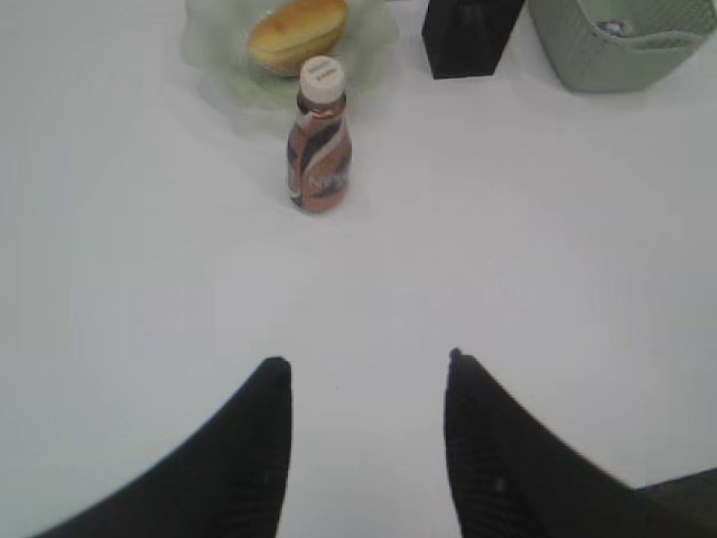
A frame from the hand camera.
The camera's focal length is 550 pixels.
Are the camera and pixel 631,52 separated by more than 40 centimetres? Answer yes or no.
Yes
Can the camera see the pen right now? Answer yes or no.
No
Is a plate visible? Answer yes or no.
Yes
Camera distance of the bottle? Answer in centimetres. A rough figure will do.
45 centimetres
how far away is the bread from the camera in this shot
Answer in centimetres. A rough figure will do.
54 centimetres
